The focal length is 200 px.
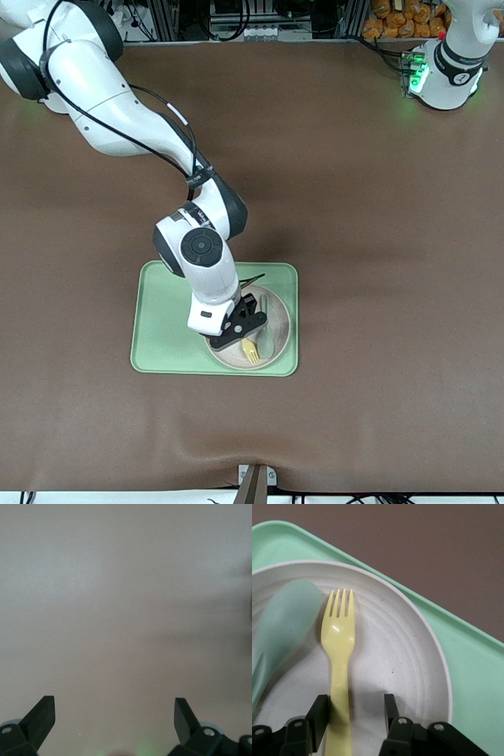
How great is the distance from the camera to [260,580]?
141 mm

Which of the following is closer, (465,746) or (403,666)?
(465,746)

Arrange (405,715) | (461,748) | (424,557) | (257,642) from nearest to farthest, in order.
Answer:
(461,748) → (257,642) → (405,715) → (424,557)

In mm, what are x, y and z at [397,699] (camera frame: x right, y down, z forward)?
(16, 56, 164)

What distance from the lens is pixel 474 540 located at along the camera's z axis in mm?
191

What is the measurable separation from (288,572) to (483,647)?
0.169 meters

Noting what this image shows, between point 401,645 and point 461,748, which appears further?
point 401,645

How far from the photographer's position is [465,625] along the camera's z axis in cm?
16.7

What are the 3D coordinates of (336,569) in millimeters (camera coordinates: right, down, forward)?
(-31, -45, 150)

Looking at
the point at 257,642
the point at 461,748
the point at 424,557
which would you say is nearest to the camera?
the point at 461,748

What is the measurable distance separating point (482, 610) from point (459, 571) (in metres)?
0.041

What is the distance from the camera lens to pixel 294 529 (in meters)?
0.163

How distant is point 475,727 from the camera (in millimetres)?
169

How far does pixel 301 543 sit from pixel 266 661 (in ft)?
0.335

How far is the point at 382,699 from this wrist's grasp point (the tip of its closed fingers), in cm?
2.1

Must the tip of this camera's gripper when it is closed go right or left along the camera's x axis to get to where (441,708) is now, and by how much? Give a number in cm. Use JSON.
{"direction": "right", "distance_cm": 6.5}

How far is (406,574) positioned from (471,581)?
0.198ft

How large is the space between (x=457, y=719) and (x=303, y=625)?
0.472 ft

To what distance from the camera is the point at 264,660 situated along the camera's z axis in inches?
5.44

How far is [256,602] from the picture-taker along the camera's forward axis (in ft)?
0.486

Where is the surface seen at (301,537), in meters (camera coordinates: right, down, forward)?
(-0.064, -0.078, 0.167)

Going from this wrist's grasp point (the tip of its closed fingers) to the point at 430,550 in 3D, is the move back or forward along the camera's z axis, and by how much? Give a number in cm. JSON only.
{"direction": "forward", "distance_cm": 2.3}

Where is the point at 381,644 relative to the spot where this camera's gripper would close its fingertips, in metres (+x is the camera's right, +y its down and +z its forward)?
(0.020, -0.049, 0.003)

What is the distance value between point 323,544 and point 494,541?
0.157 meters

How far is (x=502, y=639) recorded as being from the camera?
182 mm

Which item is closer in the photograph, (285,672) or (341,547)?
(285,672)

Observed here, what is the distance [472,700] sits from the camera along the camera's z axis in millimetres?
171
